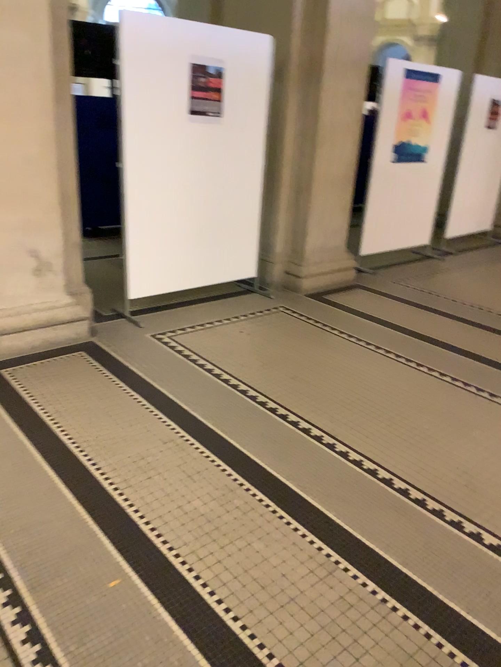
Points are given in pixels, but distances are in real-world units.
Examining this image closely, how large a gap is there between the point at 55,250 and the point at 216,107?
1522 mm

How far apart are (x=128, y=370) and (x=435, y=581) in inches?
77.3

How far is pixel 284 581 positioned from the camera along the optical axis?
181cm

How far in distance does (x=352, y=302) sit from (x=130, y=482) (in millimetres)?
2821

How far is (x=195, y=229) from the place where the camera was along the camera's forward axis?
13.6 ft

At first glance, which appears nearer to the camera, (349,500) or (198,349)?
(349,500)

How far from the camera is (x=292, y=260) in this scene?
481 cm

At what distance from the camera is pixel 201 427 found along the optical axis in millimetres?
2650

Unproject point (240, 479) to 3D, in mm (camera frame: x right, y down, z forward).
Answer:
(-39, 638, 2305)

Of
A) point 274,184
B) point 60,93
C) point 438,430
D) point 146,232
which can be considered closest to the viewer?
point 438,430

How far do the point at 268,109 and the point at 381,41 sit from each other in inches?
43.9

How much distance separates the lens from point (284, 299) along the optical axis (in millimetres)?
4543

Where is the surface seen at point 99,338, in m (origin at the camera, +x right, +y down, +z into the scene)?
(-0.97, 0.08, 3.57)

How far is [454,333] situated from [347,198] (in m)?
1.51

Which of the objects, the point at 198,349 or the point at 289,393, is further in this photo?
the point at 198,349

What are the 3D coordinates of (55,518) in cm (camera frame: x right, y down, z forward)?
(-71, 70, 202)

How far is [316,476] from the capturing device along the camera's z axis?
7.72 feet

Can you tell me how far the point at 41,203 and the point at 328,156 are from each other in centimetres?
241

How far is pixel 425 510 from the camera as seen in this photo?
7.21 feet

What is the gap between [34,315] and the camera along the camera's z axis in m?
3.32

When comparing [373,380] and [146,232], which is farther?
[146,232]

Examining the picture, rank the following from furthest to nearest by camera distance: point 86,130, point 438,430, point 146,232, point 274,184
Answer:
point 274,184
point 146,232
point 86,130
point 438,430

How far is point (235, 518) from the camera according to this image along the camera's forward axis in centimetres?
208
